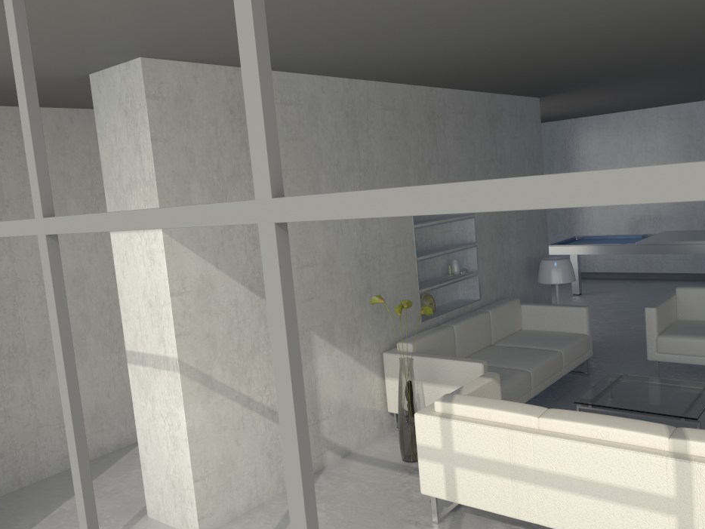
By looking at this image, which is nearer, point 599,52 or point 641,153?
point 599,52

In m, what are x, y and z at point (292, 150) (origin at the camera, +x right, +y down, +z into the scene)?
(-0.37, -0.70, 4.10)

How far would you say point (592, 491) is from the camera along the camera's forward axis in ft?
9.47

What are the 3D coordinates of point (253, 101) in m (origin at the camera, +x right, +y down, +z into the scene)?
(-0.19, -0.32, 1.32)

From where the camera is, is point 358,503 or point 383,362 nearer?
point 358,503

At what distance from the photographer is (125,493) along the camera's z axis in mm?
4238

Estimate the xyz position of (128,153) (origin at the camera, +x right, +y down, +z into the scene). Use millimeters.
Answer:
(-1158, -575, 3479)

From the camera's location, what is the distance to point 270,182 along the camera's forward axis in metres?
1.33

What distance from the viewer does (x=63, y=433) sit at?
470 cm

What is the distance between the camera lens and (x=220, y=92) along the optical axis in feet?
12.0

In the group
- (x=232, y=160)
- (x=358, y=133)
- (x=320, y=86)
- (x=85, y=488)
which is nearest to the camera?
(x=85, y=488)

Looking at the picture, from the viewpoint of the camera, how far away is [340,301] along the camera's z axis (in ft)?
14.6

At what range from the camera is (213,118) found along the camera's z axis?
11.9 ft

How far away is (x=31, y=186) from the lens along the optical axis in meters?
1.97

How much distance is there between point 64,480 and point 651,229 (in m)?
8.38

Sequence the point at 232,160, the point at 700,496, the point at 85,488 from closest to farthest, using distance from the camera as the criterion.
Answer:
the point at 85,488
the point at 700,496
the point at 232,160

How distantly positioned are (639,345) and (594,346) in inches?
16.4

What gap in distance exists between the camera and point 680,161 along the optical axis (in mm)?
9321

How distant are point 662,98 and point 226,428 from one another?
6938 mm

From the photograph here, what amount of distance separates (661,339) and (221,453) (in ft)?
11.8

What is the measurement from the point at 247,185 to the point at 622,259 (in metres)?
7.78

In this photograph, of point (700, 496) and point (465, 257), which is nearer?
point (700, 496)

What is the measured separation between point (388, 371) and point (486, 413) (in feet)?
5.06
